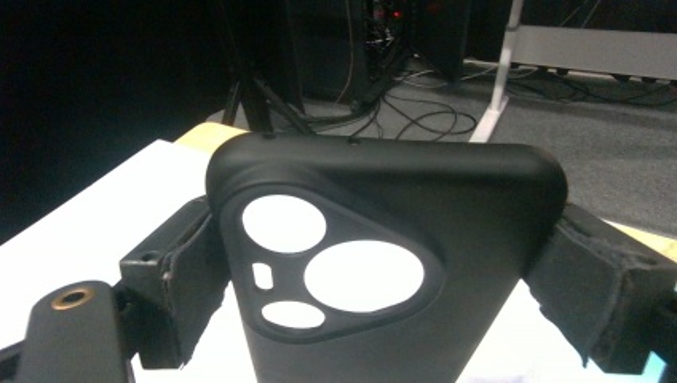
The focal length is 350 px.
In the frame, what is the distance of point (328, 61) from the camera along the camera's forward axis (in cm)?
150.4

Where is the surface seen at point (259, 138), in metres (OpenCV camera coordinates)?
(-0.017, -0.011, 0.076)

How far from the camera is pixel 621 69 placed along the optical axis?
128.3 cm

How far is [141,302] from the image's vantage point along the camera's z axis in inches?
2.67

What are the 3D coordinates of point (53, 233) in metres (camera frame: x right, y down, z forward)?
(-0.360, 0.055, 0.436)

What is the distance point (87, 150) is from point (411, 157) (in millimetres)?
1270

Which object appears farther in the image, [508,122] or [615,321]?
[508,122]

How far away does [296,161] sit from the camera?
0.231ft

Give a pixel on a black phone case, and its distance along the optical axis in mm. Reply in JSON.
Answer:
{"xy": [384, 264], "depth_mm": 81}

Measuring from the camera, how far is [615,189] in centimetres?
122.4

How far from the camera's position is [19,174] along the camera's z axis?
2.983ft

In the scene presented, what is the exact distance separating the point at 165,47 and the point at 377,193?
1.420 metres

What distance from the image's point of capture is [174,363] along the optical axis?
7.3cm

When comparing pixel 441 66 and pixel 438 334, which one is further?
pixel 441 66

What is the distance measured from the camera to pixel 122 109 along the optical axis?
114.1 centimetres

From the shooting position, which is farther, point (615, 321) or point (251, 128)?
point (251, 128)

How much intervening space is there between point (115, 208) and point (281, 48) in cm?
108.6

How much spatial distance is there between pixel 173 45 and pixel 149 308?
4.701 ft
